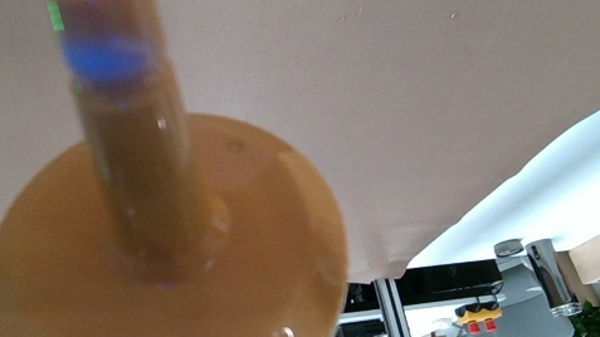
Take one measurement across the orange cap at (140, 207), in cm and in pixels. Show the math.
Actual size ≈ 7.6 cm
Opposite edges: (28, 185), (345, 249)
Apparent size = √((345 - 28)² + (249 - 185)²) = 323 px
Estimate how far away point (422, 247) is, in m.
1.021
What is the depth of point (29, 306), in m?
0.098
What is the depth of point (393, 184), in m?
0.721
